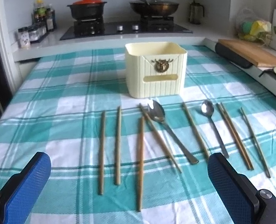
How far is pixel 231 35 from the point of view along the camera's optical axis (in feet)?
3.332

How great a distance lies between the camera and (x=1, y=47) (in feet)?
2.215

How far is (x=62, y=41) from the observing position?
0.871m

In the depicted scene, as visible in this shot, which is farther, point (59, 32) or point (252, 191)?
point (59, 32)

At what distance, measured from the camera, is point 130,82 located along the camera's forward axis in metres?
0.512

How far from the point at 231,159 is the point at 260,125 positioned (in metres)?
0.168

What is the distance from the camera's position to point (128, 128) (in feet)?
1.378

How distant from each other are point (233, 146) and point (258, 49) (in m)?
0.658

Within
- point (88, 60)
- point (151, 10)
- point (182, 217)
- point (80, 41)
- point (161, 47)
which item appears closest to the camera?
point (182, 217)

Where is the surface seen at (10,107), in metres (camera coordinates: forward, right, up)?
(0.474, -0.389, 0.006)

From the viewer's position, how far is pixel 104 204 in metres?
0.268

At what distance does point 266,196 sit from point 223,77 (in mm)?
656

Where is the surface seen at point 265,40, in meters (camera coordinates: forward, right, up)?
(0.842, 0.750, 0.401)

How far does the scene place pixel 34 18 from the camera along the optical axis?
1.020 metres

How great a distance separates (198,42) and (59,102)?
2.592ft

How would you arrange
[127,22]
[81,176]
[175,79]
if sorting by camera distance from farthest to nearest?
[127,22] > [175,79] > [81,176]

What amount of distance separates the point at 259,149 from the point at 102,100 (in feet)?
1.387

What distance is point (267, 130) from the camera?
40.1 centimetres

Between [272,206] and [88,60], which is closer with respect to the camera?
[272,206]

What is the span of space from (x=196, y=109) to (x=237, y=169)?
0.679ft

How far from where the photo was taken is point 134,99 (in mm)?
519

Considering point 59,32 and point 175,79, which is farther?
point 59,32

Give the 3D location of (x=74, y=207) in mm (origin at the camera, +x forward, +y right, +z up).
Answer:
(258, -99, -154)
